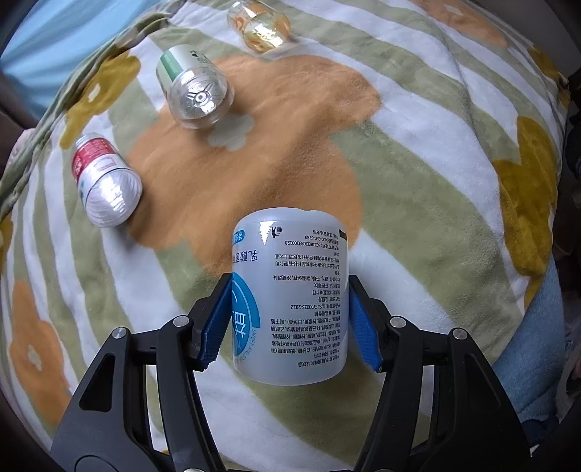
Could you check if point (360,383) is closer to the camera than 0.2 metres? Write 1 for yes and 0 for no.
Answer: 1
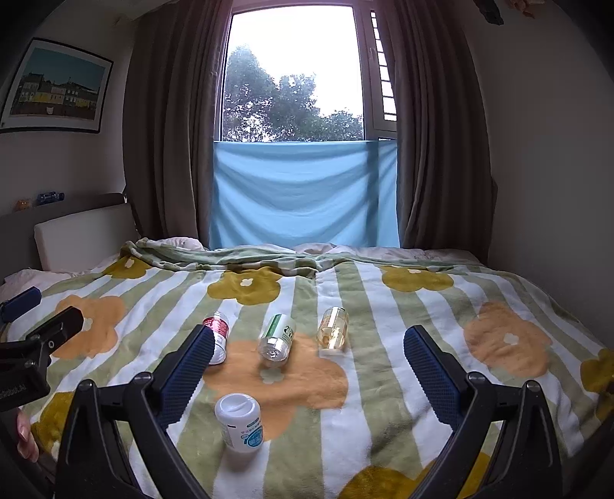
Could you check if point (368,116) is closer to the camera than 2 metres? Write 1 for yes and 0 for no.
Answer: 1
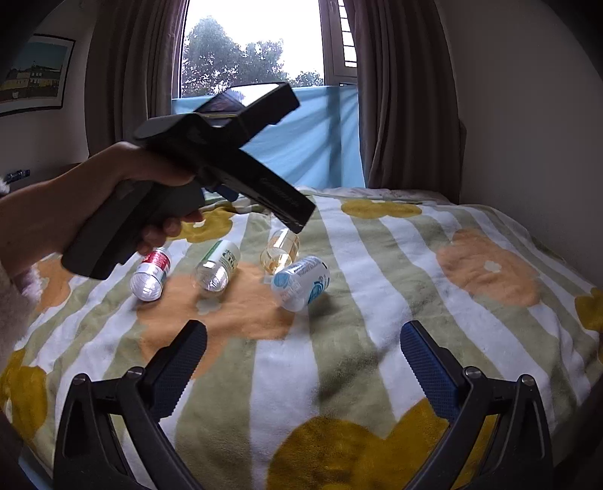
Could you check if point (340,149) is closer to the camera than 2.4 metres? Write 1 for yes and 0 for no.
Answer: 1
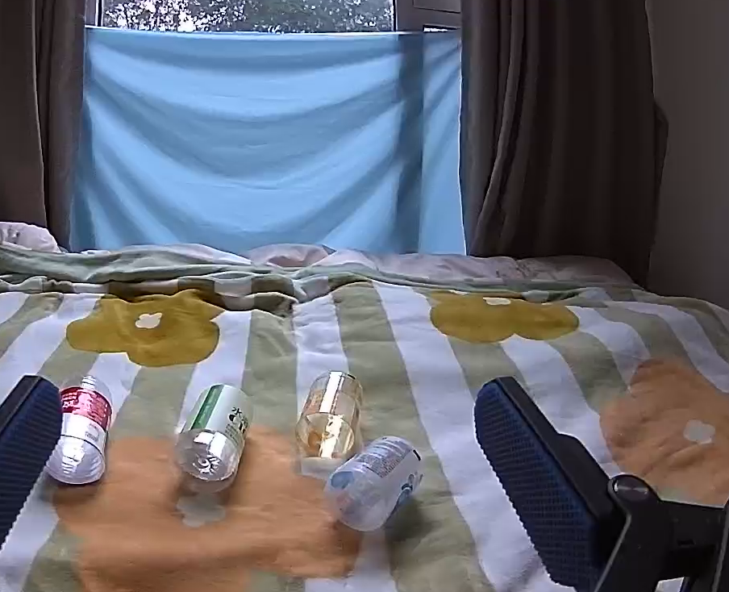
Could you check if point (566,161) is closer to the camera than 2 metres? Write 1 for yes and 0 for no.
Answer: 1
